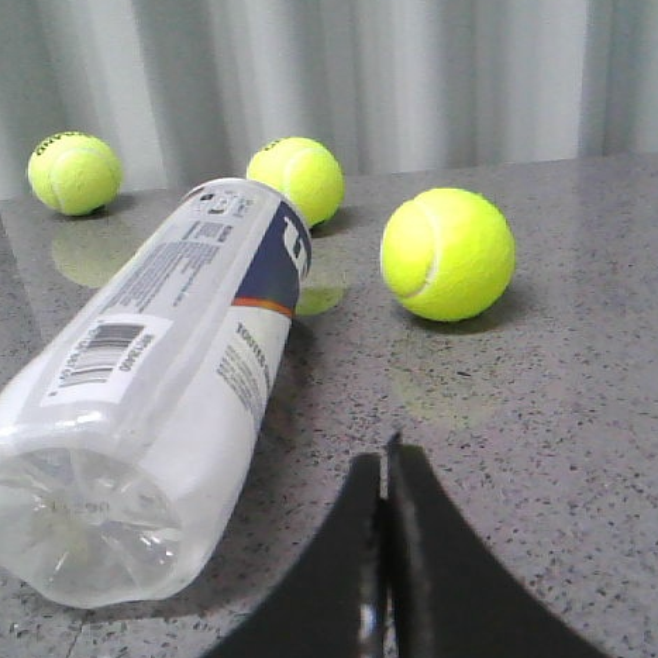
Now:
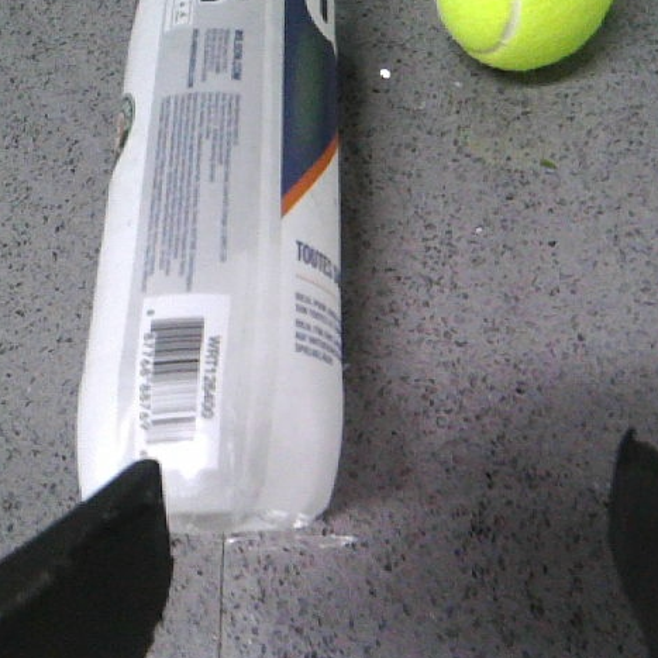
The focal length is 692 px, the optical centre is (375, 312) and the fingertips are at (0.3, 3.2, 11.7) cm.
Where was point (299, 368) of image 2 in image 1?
[217, 384]
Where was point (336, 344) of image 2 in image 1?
[254, 407]
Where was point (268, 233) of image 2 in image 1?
[217, 306]
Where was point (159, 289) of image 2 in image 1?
[115, 312]
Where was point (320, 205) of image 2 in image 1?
[265, 321]
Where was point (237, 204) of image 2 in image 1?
[198, 286]
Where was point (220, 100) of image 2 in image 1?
[204, 246]
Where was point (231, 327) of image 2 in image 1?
[167, 335]
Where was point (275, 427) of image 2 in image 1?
[182, 406]
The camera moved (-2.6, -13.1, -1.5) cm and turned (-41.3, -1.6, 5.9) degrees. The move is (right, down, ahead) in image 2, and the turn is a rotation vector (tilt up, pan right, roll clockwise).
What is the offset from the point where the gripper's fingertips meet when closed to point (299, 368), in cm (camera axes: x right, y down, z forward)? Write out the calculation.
Same point in image 1: (217, 384)
Lens distortion: small
Without the rotation = (217, 384) rotated by (41.3, 1.6, -5.9) degrees = (187, -156)
Shift in y = -156 − 368 = -524 px
Pixels from centre = -156 − 312 = -468 px
Depth = (focal length × move down − pixels from centre × move ahead) / shift = (692 × (-13.1) − (-468) × (-1.5)) / (-524) = (-9065.2 − 702) / (-524) = -9767.2 / (-524) = 18.6 cm
Right of the camera = (x − centre x) × depth / focal length = (299 − 375) × 18.6 / 692 = -2.0 cm
Down from the camera = (y − centre y) × depth / focal length = (368 − 312) × 18.6 / 692 = 1.5 cm
From the fingertips = (right, down, depth) − fingertips = (-2.0, 1.5, 18.6) − (0.3, 3.2, 11.7) = (-2.3, -1.7, 6.9) cm
Between the fingers? no
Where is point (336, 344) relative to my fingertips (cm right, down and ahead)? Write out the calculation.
Same point in image 1: (254, 407)
Lens distortion: small
Without the rotation = (254, 407) rotated by (41.3, 1.6, -5.9) degrees = (237, -129)
Shift in y = -129 − 344 = -473 px
Pixels from centre = -129 − 312 = -441 px
Depth = (focal length × move down − pixels from centre × move ahead) / shift = (692 × (-13.1) − (-441) × (-1.5)) / (-473) = (-9065.2 − 661.5) / (-473) = -9726.7 / (-473) = 20.6 cm
Right of the camera = (x − centre x) × depth / focal length = (336 − 375) × 20.6 / 692 = -1.2 cm
Down from the camera = (y − centre y) × depth / focal length = (344 − 312) × 20.6 / 692 = 1.0 cm
From the fingertips = (right, down, depth) − fingertips = (-1.2, 1.0, 20.6) − (0.3, 3.2, 11.7) = (-1.5, -2.2, 8.9) cm
Between the fingers? no
